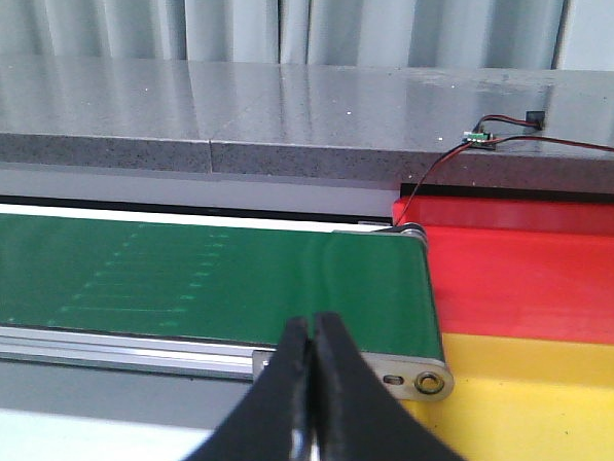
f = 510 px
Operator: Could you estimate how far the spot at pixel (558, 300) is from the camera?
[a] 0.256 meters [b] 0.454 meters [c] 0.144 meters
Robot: b
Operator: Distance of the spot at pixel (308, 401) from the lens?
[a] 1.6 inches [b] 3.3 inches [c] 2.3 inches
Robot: b
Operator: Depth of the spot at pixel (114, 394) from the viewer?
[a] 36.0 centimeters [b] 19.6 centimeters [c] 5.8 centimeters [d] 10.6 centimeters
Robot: a
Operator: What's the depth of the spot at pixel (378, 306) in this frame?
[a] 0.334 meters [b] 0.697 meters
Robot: a
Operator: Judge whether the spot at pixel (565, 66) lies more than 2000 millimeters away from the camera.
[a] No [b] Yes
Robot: a
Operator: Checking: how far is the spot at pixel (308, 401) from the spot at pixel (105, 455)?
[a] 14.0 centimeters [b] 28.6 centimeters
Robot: b
